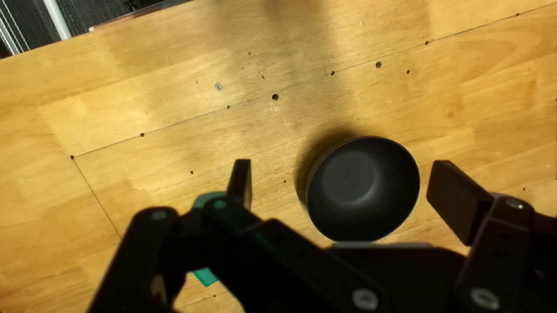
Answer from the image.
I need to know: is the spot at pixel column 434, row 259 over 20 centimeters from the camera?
no
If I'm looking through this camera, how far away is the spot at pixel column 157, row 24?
46.4 centimeters
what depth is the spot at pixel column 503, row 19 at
51.9 centimeters
